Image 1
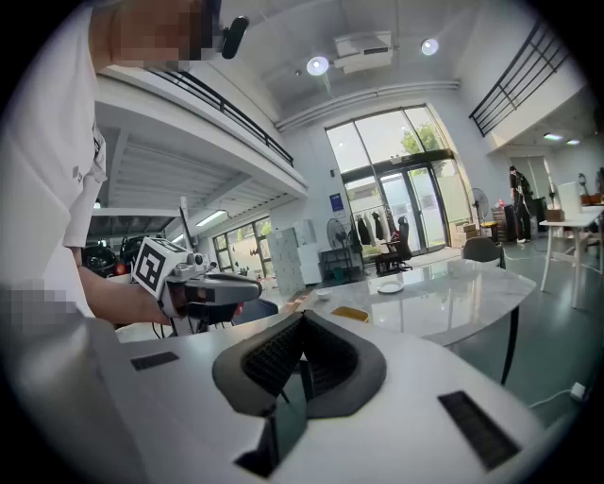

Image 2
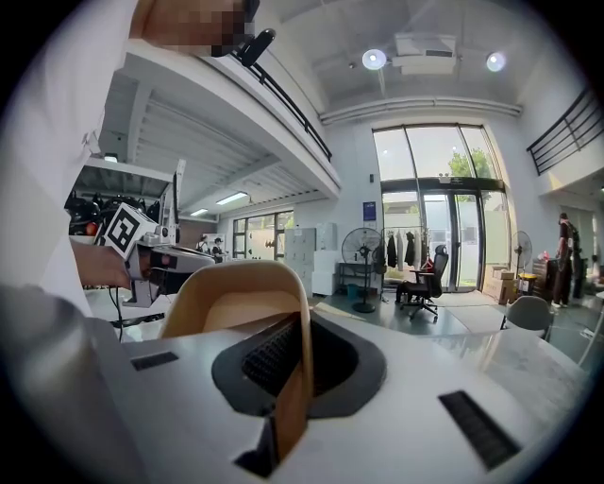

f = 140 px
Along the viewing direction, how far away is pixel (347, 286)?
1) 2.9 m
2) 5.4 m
1)
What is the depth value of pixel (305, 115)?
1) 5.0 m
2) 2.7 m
2)
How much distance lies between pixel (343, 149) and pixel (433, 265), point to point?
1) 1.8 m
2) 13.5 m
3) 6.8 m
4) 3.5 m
4)
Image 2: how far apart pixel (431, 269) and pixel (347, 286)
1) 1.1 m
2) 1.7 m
2)
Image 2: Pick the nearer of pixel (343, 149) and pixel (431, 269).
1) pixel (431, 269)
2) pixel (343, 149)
1)
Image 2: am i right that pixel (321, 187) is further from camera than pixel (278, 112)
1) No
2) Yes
2)
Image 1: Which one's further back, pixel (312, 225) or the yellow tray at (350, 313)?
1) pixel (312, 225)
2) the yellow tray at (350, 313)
1)
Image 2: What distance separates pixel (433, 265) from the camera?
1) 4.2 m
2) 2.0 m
2)
